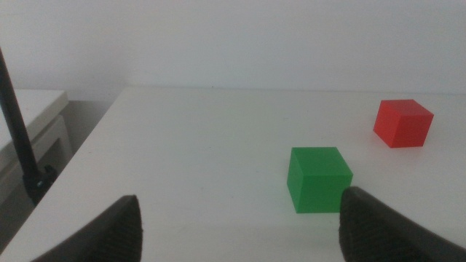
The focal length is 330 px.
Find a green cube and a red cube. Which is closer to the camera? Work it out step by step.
Green cube: at (319, 178), depth ≈ 33.4 cm
Red cube: at (403, 121), depth ≈ 46.0 cm
Depths: 33.4 < 46.0
Closer: green cube
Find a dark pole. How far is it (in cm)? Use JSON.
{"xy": [17, 131], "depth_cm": 41.7}
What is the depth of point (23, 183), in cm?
43.9
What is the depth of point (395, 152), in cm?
47.1
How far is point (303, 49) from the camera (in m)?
0.61
